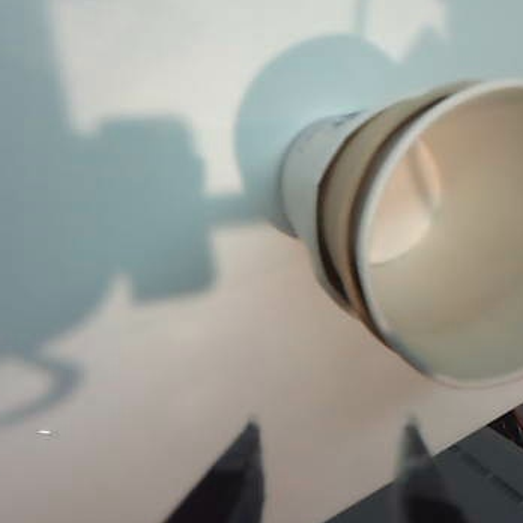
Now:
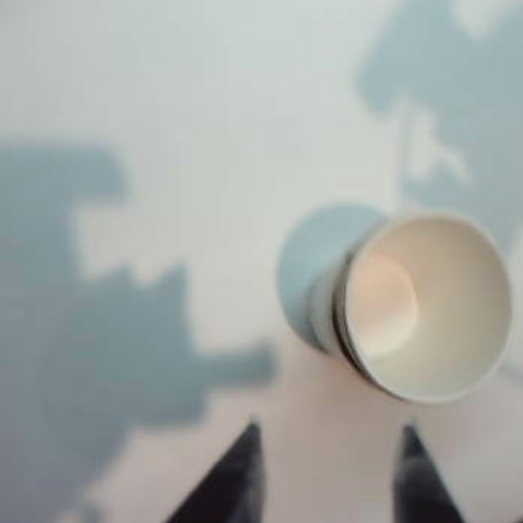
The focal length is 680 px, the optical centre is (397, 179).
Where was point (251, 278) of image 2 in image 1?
[235, 107]
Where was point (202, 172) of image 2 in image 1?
out of view
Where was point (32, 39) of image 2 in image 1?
out of view
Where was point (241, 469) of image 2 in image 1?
on the gripper
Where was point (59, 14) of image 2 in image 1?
out of view
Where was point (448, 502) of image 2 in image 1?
on the gripper
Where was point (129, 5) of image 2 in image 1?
out of view
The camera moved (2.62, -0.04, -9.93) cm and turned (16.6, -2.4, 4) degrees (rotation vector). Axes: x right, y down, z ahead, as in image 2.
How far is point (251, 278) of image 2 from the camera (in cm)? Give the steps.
Match in image 1: (235, 107)
Lens distortion: small
Corrected for the turn = (235, 107) rotated by (-16.6, 2.4, -4) degrees = (265, 316)
Parallax in y = 316 - 278 = 38 px
Pixels from centre = 316 - 179 = 137 px
Depth = (focal length · move down - pixels from centre · move ahead) / parallax = (680 · (-0.04) - 137 · (-9.93)) / 38 = (-27.2 - (-1360.41)) / 38 = 1333.21 / 38 = 35.1 cm
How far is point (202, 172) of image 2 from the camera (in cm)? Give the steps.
Match in image 1: out of view, so can't triangulate
Depth ≈ 35.4 cm
